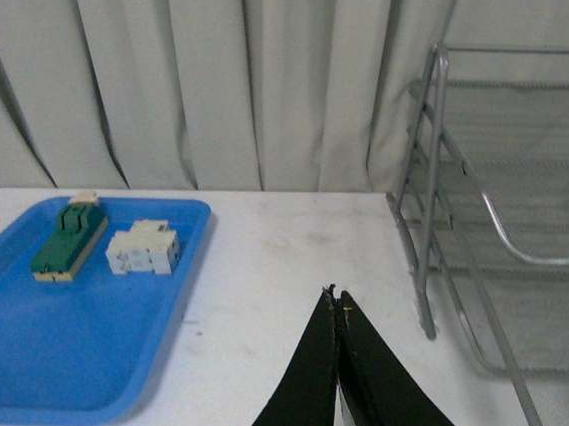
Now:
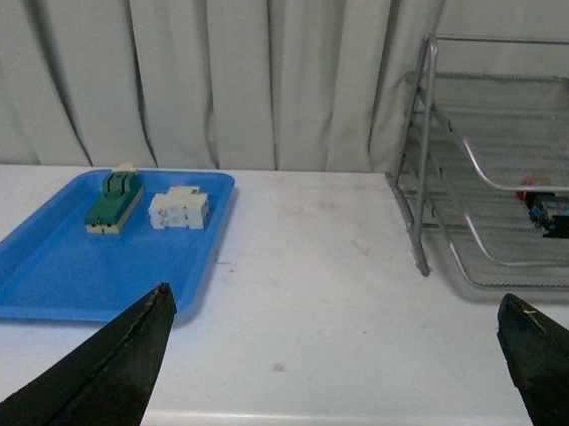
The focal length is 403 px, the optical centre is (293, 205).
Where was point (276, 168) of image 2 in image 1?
[262, 188]
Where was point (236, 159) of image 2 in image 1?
[216, 179]
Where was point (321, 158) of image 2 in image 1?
[312, 177]
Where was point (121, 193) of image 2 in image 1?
[77, 230]
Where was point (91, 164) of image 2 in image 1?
[55, 185]
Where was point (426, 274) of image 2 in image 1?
[432, 337]
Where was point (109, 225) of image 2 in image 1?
[60, 272]
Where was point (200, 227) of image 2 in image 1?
[167, 272]
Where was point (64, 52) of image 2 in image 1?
[7, 63]
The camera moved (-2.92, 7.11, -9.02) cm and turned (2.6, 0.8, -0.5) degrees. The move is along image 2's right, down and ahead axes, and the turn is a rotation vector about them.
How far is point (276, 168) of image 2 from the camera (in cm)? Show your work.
In image 1: (262, 188)
Lens distortion: small
Without the rotation = (262, 188) rotated by (-2.6, -0.8, 0.5) degrees = (256, 206)
Disparity in y = 206 - 168 = 38 px
Pixels from centre = 206 - 205 = 1 px
Depth = (focal length · move down - pixels from centre · move ahead) / disparity = (403 · 7.11 - 1 · (-9.02)) / 38 = (2865.33 - (-9.02)) / 38 = 2874.35 / 38 = 75.6 cm
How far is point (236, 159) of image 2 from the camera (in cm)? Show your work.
In image 1: (216, 179)
Lens distortion: small
Without the rotation = (216, 179) rotated by (-2.6, -0.8, 0.5) degrees = (210, 197)
Disparity in y = 197 - 159 = 38 px
Pixels from centre = 197 - 205 = -8 px
Depth = (focal length · move down - pixels from centre · move ahead) / disparity = (403 · 7.11 - (-8) · (-9.02)) / 38 = (2865.33 - 72.16) / 38 = 2793.17 / 38 = 73.5 cm
